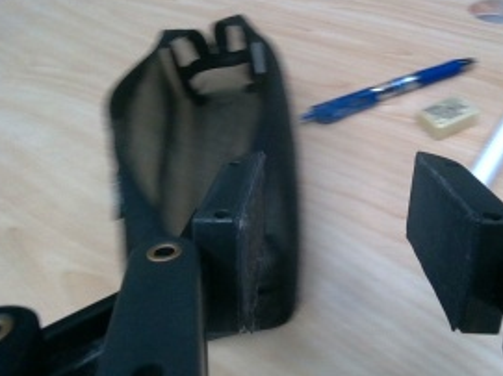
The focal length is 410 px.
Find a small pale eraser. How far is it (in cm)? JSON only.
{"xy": [450, 115], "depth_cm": 26.4}
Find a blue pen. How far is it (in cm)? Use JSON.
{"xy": [340, 108], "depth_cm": 28.6}
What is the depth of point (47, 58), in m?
0.392
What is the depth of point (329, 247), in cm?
22.0
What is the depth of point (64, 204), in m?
0.259
